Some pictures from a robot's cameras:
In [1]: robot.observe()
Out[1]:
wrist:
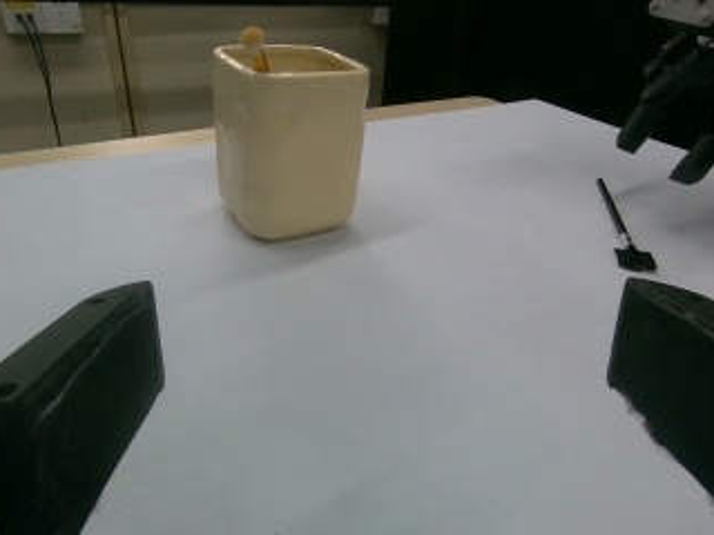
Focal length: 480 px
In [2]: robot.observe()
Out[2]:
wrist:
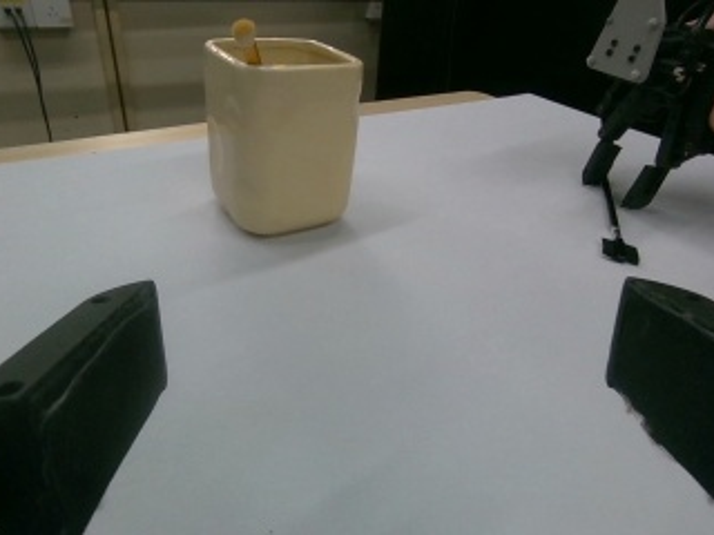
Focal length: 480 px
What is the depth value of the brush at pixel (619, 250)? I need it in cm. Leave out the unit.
35.4
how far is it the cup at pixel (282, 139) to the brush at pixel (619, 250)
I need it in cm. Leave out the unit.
25.1
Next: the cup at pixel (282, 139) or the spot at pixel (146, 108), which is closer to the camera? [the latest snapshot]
cup at pixel (282, 139)
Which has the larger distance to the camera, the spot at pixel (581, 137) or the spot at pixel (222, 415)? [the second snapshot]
spot at pixel (581, 137)
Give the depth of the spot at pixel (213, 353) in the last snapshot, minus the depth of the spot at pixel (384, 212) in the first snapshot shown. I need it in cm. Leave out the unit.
-14.7
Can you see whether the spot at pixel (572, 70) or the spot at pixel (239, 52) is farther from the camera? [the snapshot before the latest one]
spot at pixel (572, 70)
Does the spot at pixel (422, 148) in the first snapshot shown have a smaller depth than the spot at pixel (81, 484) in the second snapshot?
No
